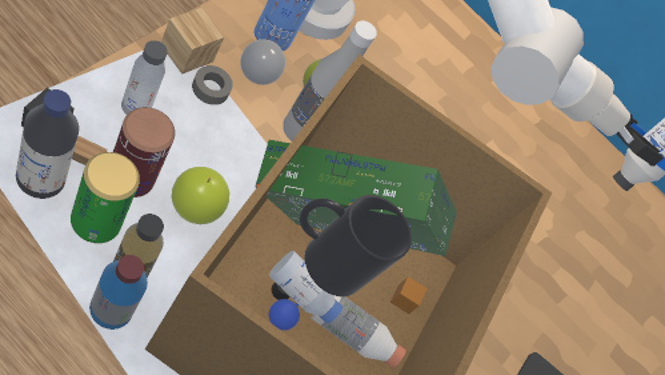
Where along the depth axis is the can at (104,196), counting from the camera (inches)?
39.7 inches
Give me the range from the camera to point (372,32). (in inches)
45.3 inches
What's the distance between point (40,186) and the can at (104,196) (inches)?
4.9 inches
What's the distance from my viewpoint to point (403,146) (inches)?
47.0 inches
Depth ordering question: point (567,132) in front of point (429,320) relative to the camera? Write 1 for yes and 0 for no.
0
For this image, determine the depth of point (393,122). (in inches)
46.2 inches
